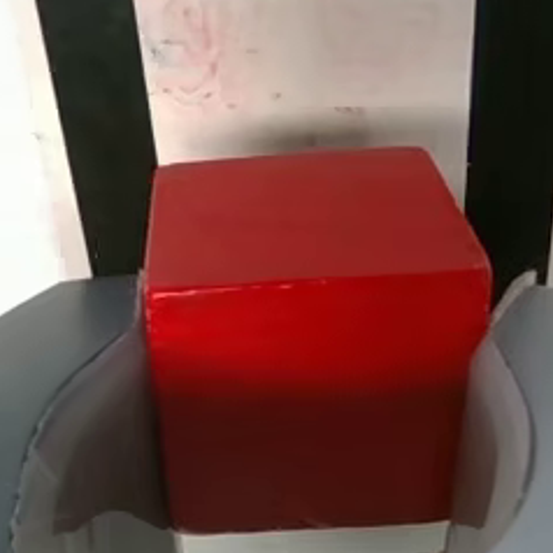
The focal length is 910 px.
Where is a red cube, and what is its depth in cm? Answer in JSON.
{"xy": [317, 282], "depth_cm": 10.1}
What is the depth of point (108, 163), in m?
0.18
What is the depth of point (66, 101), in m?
0.18
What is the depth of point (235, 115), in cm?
17.7
